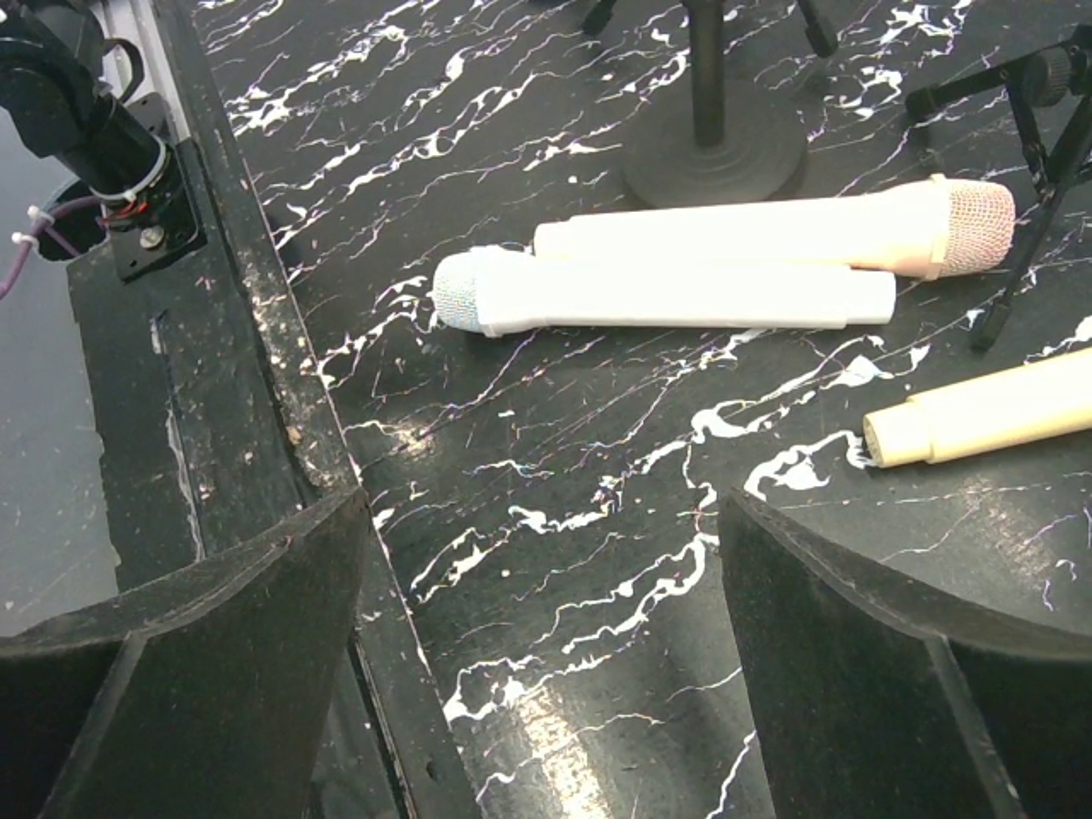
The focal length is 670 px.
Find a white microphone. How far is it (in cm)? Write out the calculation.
Position in the image: (495, 290)
Endpoints: (434, 291), (894, 291)
Size in the image = 894 − 434 = 460 px
Actual size ≈ 23.1 cm
Distance = focal length × actual size / size in the image = 670 × 23.1 / 460 = 33.6 cm
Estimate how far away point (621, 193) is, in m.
0.409
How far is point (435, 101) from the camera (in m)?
0.486
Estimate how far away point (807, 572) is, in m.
0.099
